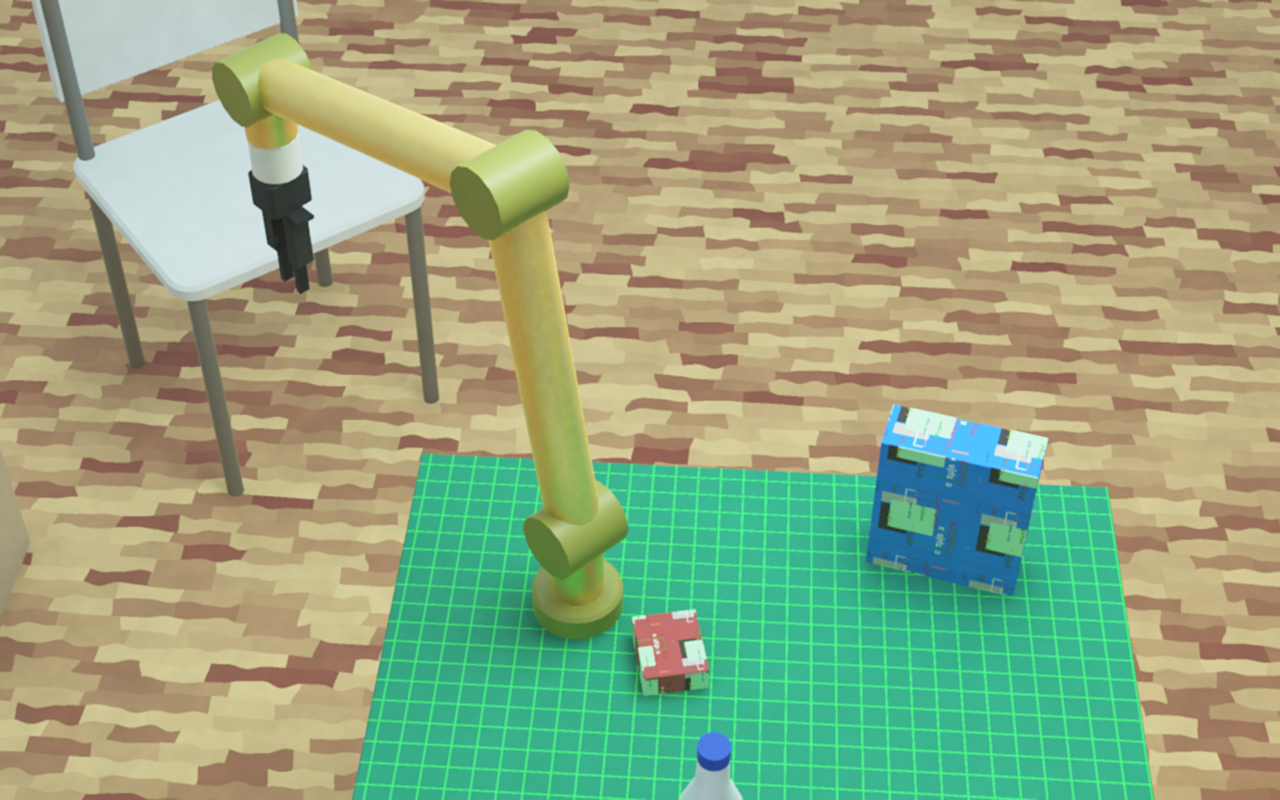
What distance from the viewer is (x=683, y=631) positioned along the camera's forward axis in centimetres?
204.8

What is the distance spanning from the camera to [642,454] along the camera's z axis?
328.5 centimetres

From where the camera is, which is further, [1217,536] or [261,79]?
[1217,536]

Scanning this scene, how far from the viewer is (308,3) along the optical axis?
14.015 feet

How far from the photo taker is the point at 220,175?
3085 millimetres

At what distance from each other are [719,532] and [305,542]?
1.146 metres

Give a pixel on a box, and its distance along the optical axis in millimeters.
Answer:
[670,652], 2028 millimeters

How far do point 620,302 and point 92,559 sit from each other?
3.455 ft

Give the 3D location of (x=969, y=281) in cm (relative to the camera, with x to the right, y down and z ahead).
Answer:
(61.5, -22.1, 361.0)

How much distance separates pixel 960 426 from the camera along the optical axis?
6.699 ft

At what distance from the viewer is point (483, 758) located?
196.8cm

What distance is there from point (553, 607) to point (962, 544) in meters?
0.447

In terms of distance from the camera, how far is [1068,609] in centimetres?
211.1

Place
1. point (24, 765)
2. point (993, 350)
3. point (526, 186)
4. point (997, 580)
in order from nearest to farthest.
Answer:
1. point (526, 186)
2. point (997, 580)
3. point (24, 765)
4. point (993, 350)

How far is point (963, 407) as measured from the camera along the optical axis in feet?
11.055

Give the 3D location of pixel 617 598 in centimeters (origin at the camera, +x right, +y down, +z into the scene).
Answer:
(-2.4, 21.3, 207.6)

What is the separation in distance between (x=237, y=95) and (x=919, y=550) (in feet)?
2.891

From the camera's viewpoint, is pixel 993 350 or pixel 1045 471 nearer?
pixel 1045 471
